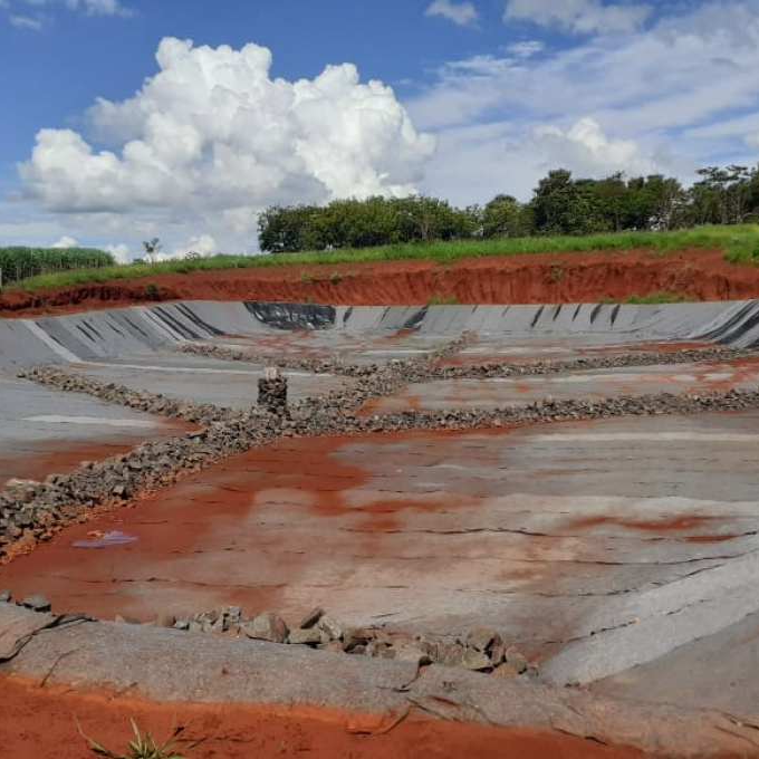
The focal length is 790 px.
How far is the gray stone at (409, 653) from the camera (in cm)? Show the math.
Edge pixels: (393, 648), (431, 659)
Physical size ≈ 23.7 cm
Size in pixels = √((431 − 393)² + (659 − 648)²) = 40 px
Distance = focal length × physical size ÷ size in pixels = 790 × 23.7 ÷ 40 = 468.1 cm
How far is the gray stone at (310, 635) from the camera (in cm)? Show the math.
Edge pixels: (287, 638), (329, 638)
Physical size ≈ 27.3 cm
Size in pixels = 329 − 287 = 42 px
Distance = focal length × physical size ÷ size in pixels = 790 × 27.3 ÷ 42 = 513.5 cm
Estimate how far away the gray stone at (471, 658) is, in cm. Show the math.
Edge pixels: (457, 658), (492, 667)
Physical size ≈ 22.8 cm
Size in pixels = √((492 − 457)² + (667 − 658)²) = 36 px
Distance = focal length × physical size ÷ size in pixels = 790 × 22.8 ÷ 36 = 500.3 cm
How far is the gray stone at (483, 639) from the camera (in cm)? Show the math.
Edge pixels: (468, 632), (501, 643)
Physical size ≈ 23.2 cm
Size in pixels = √((501 − 468)² + (643 − 632)²) = 35 px
Distance = focal length × physical size ÷ size in pixels = 790 × 23.2 ÷ 35 = 523.7 cm
